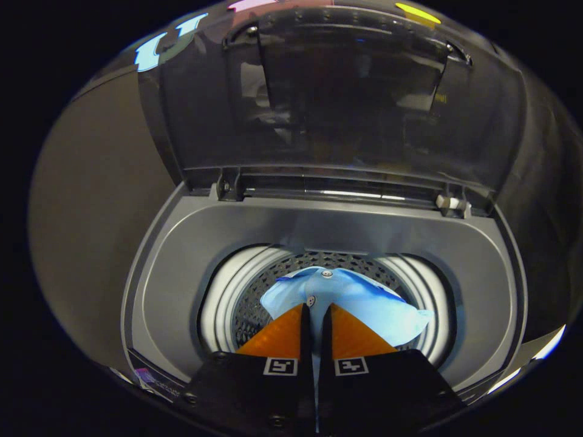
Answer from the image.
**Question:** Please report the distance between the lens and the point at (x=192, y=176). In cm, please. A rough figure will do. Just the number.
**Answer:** 22

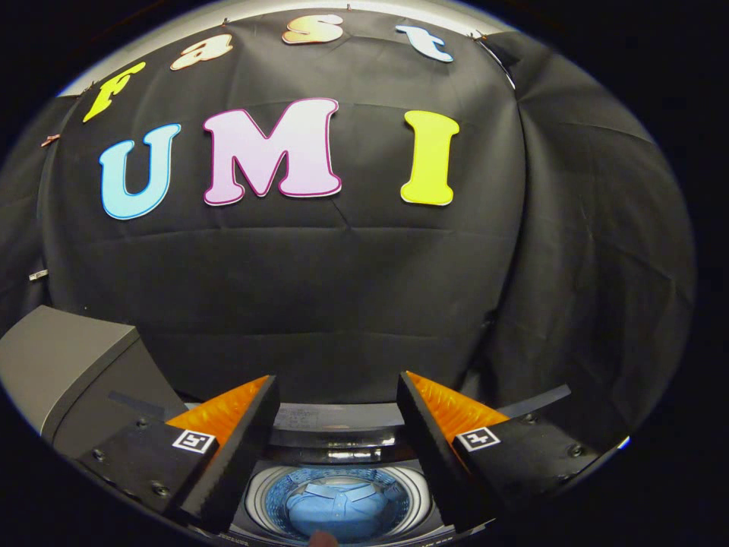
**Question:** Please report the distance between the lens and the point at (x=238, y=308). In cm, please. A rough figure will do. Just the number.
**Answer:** 57

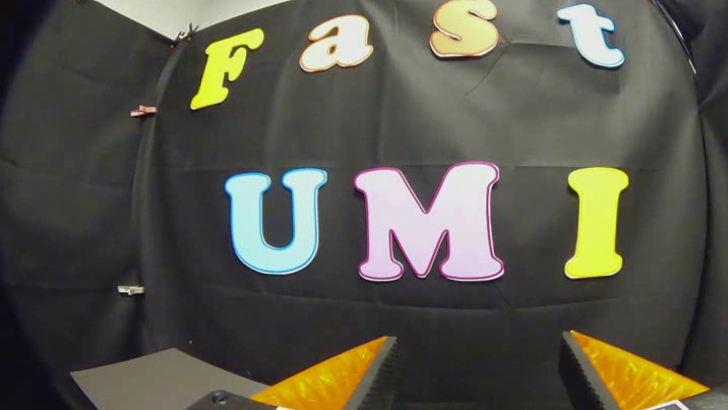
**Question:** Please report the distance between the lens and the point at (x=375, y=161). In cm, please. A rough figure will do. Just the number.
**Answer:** 72

